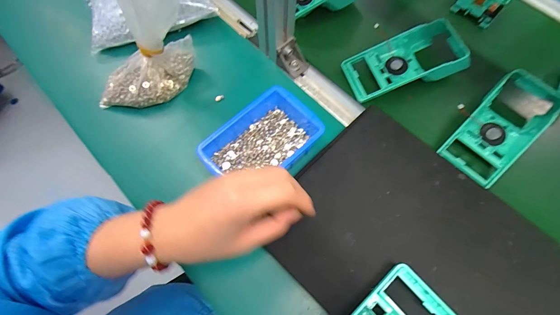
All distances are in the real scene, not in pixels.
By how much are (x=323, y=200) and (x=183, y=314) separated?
0.770 ft

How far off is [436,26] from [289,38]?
23.4 cm

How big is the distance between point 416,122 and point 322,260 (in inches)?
10.30

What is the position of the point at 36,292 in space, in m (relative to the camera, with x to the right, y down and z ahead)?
(-0.210, 0.116, 0.242)

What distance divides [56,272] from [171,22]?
0.292 m

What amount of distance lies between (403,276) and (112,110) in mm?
454

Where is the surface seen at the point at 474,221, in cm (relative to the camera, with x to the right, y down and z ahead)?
(23.8, 7.8, 34.3)

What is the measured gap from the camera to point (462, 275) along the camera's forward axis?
0.322 metres

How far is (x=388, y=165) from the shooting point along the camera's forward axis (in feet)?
1.211

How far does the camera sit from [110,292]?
0.285 m

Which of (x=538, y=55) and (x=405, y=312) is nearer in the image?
(x=405, y=312)

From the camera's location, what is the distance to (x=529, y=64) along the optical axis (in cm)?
73.3

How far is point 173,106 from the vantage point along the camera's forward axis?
43.7 cm

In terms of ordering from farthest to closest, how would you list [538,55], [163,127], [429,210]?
[538,55] → [163,127] → [429,210]

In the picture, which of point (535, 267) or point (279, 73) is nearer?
point (535, 267)

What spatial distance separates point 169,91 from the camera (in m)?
0.431

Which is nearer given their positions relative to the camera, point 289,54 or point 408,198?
point 408,198

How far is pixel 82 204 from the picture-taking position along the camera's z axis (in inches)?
10.93

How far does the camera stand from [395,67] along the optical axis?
442mm

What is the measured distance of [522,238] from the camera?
335 millimetres

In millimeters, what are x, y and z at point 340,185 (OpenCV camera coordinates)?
(77, 36, 357)

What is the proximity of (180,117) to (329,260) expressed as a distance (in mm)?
302

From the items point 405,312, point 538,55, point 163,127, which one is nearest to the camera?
point 405,312
